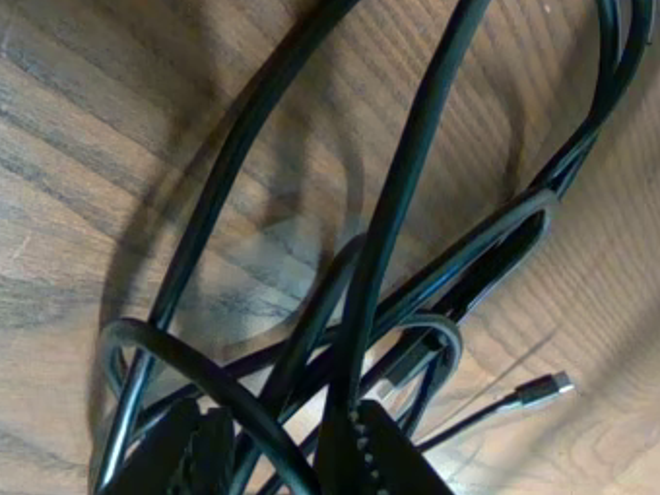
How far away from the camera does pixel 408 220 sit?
17.6cm

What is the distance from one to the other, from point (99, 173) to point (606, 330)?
337 mm

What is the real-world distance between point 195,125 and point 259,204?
2.9 centimetres

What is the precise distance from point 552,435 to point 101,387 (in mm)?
427

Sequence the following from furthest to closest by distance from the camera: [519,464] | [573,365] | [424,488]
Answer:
1. [519,464]
2. [573,365]
3. [424,488]

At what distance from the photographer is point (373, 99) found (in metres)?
0.135

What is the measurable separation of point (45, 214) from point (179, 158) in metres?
0.026

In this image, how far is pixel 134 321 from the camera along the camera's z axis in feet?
0.407

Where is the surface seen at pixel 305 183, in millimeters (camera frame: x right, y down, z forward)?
(-6, -15, 142)

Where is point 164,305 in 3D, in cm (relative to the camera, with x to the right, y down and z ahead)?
(-3.6, 1.2, 13.3)

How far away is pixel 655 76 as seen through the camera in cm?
19.8

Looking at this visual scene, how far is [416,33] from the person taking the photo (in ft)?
0.422

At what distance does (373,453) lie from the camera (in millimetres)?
77

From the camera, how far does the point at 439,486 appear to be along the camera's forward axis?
7.0cm

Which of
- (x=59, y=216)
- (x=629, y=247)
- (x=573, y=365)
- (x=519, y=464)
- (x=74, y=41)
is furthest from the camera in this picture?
(x=519, y=464)

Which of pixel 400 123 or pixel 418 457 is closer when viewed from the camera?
pixel 418 457

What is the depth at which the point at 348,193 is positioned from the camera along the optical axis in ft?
0.502

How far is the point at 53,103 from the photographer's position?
0.310ft

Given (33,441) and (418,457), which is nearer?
(418,457)

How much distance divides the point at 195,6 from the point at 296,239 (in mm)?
68

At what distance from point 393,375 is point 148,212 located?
0.124m

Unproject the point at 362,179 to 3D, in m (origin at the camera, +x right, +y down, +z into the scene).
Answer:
(0.007, -0.016, 0.152)

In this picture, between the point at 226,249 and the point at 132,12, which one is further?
the point at 226,249
